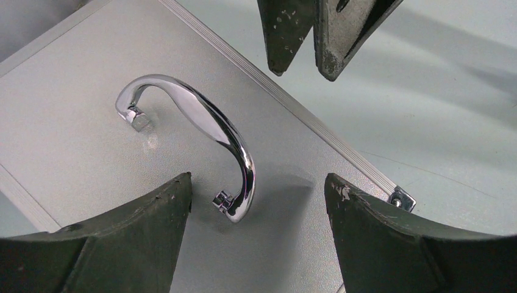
[request] to reach the curved chrome handle do the jaws go right?
[reply] no
[request] Is the curved chrome handle still farther away than 2 centimeters along the line the tool tip is pointing?
[reply] no
